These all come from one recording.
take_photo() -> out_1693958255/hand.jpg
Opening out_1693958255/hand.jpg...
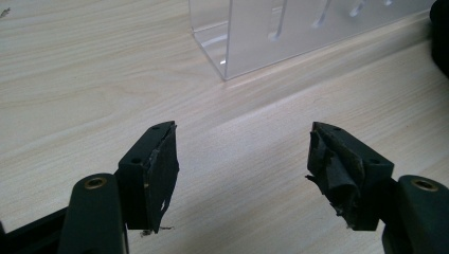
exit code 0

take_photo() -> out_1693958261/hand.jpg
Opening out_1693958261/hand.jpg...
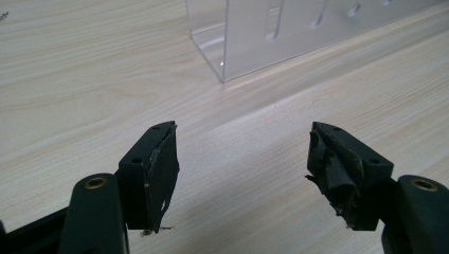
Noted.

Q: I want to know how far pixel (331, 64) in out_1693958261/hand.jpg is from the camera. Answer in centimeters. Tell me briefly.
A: Estimated at 19.9 centimetres.
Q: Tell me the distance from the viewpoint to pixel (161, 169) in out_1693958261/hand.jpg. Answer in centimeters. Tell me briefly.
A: I'd estimate 8.0 centimetres.
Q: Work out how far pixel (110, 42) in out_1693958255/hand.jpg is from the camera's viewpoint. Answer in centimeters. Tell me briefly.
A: It's roughly 20.2 centimetres from the lens.
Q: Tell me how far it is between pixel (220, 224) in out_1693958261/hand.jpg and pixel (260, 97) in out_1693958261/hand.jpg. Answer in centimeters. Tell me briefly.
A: About 9.6 centimetres, straight-line.
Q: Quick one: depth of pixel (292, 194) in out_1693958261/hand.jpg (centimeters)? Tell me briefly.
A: Approximately 13.8 centimetres.
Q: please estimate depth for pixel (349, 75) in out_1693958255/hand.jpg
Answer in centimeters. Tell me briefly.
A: Around 19.3 centimetres.
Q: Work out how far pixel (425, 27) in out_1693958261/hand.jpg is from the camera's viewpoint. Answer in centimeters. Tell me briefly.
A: Looks like 22.9 centimetres.
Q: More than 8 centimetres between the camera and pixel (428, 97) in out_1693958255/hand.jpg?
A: yes
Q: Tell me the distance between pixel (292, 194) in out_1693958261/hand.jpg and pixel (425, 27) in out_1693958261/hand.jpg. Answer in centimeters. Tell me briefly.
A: About 23.2 centimetres, straight-line.
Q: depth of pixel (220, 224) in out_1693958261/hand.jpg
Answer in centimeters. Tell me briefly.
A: About 12.8 centimetres.
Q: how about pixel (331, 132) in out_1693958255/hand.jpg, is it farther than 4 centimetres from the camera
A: yes
